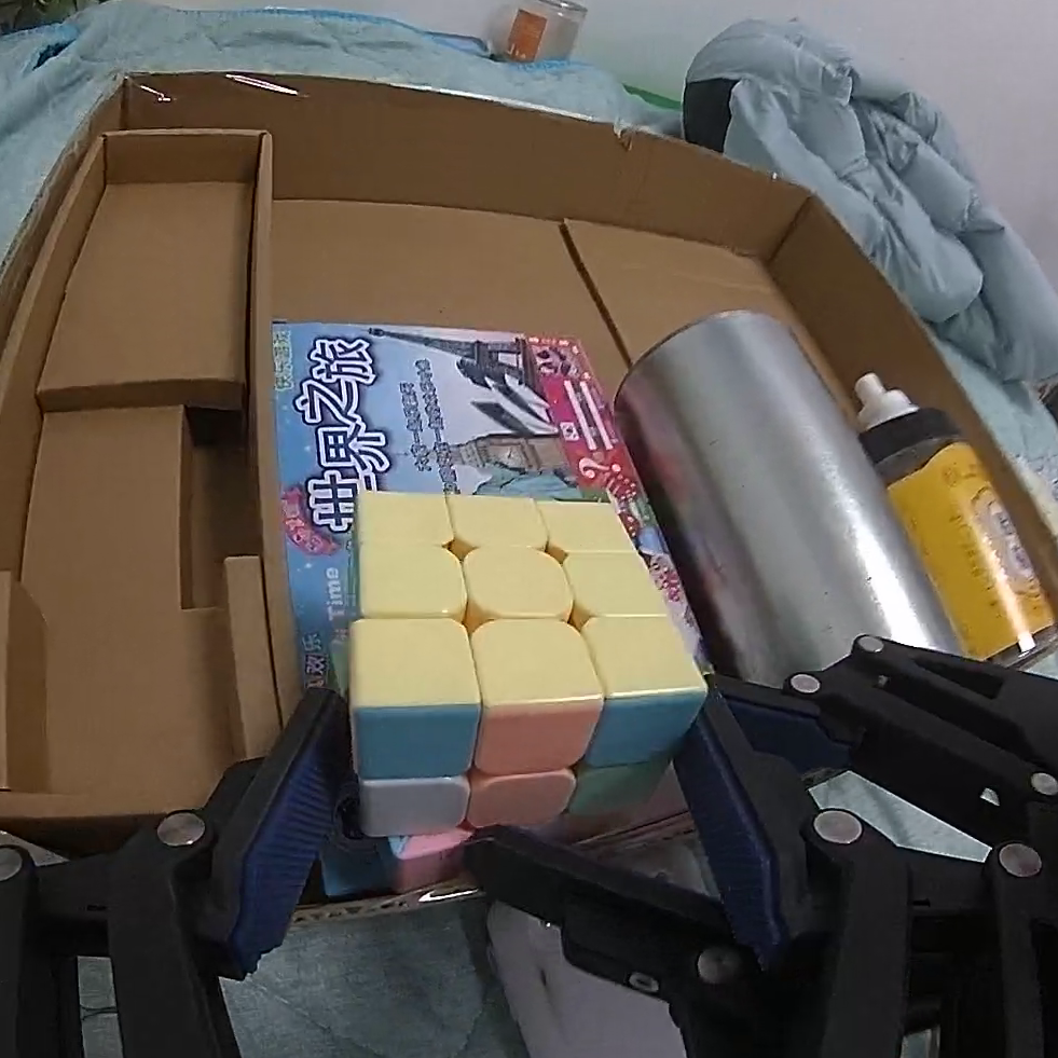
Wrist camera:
Where along the depth axis is the pastel puzzle cube, counting from the camera?
Options: 1.8in | 6.2in | 4.1in | 2.7in
4.1in
Can you measure the shallow brown cardboard tray at (5, 465) to the pastel puzzle cube at (512, 637)?
Options: 11.7in | 8.2in | 5.8in | 4.1in
5.8in
Could you tell me the width of the pastel puzzle cube in inches?
0.7in
Compute the depth of the shallow brown cardboard tray in camera coordinates.
Options: 9.4in | 15.7in | 5.6in
5.6in
